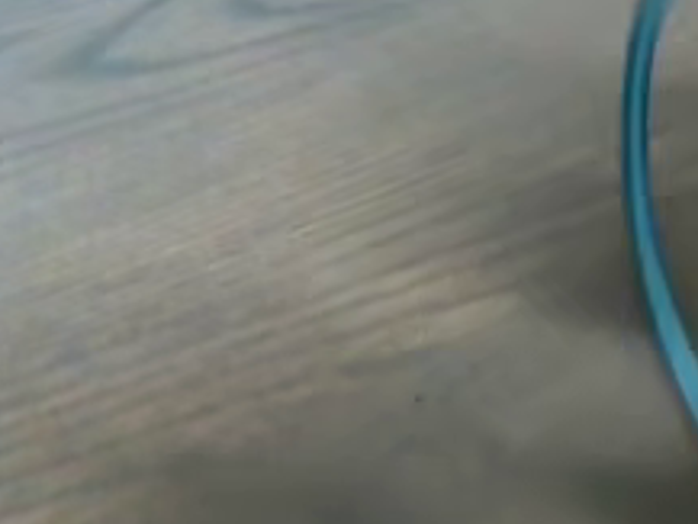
Estimate the real-world distance between the surface at (458, 59) and the surface at (471, 17). (in inches) 1.3
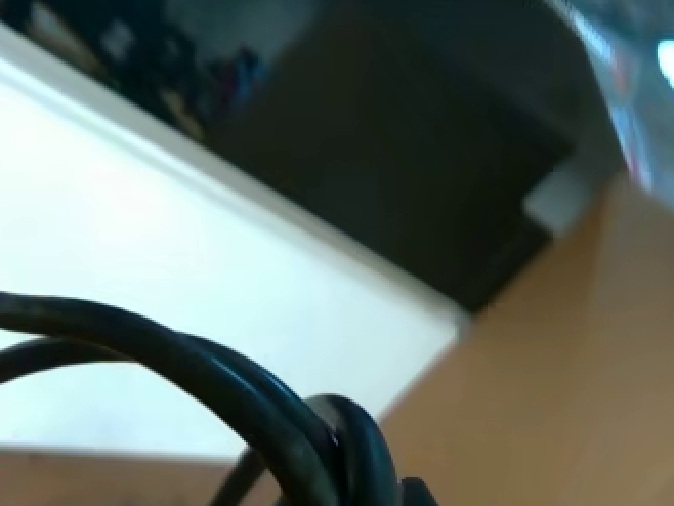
Estimate the real-world distance between the surface at (423, 60) and the surface at (531, 214). (in inches) 17.4
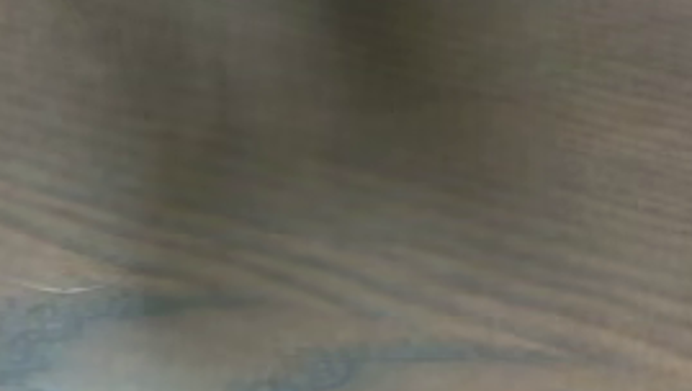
Estimate the real-world distance between the surface at (523, 294) and the surface at (520, 222). (in inches) 1.0
